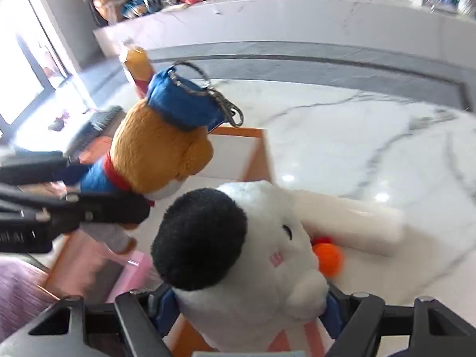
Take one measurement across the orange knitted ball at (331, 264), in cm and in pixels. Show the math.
Physical size ≈ 4.0 cm
Edges: (325, 243), (335, 276)
Size in the image = √((335 − 325)² + (276 − 243)²) = 34 px
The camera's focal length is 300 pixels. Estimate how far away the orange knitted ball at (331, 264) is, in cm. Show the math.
Depth = focal length × physical size / size in the image = 300 × 4.0 / 34 = 35.3 cm
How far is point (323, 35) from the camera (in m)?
1.52
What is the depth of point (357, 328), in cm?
7.2
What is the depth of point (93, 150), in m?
0.57
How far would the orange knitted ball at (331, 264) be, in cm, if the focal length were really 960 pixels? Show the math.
Depth = focal length × physical size / size in the image = 960 × 4.0 / 34 = 112.9 cm
